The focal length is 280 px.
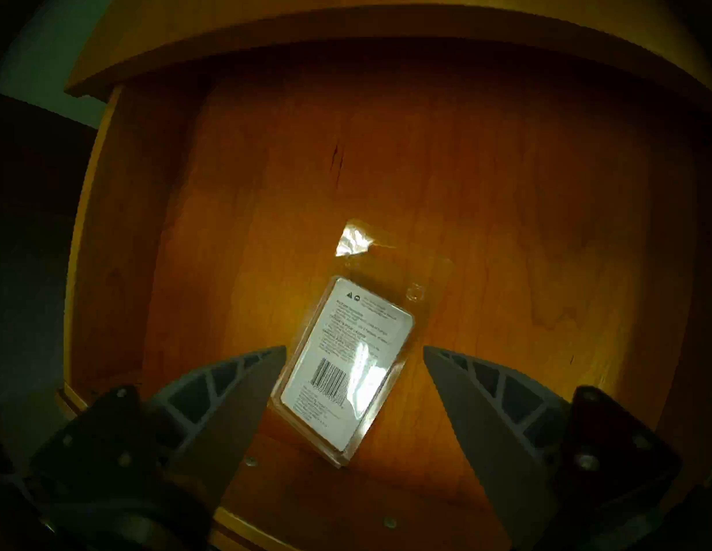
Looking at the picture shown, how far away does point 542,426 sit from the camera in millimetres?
69

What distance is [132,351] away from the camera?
0.235 metres

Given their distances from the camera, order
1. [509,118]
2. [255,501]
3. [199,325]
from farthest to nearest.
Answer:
1. [199,325]
2. [509,118]
3. [255,501]

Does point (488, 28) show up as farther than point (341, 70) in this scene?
No

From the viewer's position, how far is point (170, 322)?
0.784 ft

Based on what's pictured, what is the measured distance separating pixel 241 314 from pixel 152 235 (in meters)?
0.116

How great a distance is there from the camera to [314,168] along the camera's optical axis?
20.4cm

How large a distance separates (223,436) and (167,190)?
246 millimetres

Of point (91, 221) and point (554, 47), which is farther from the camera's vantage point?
point (91, 221)

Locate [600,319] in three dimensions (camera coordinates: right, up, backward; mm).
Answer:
(147, -26, -149)

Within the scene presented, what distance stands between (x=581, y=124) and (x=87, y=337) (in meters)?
0.393

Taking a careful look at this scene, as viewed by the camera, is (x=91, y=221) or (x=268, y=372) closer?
(x=268, y=372)

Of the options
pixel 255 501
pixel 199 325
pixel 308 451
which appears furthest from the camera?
pixel 199 325

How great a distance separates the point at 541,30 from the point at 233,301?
24.3 cm

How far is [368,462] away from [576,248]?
195 millimetres

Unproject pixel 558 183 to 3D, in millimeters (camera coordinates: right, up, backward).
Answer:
(125, 57, -158)

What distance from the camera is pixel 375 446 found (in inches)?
7.28

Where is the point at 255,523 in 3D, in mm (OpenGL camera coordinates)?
(-52, -128, -124)

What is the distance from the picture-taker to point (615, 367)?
14.4 centimetres

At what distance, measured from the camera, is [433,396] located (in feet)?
0.576

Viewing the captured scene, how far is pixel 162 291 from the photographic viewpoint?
242mm

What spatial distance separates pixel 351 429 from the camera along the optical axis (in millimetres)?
168

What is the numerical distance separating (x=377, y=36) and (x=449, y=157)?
0.092 meters
